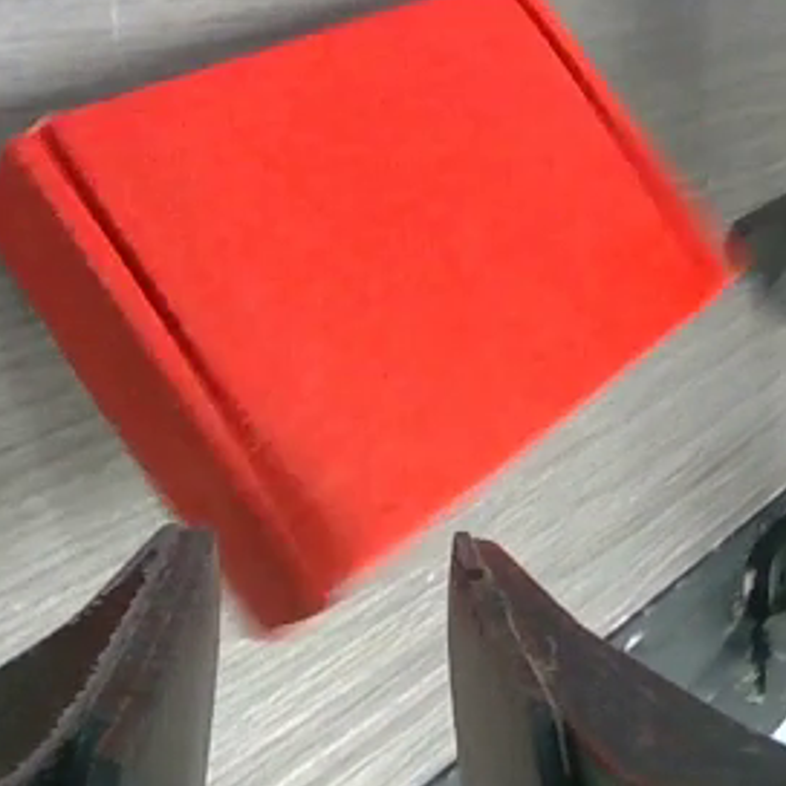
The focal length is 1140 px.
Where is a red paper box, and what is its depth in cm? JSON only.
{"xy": [336, 261], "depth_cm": 18.4}
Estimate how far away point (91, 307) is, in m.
0.17
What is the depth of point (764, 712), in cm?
47.0
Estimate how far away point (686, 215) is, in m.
0.24
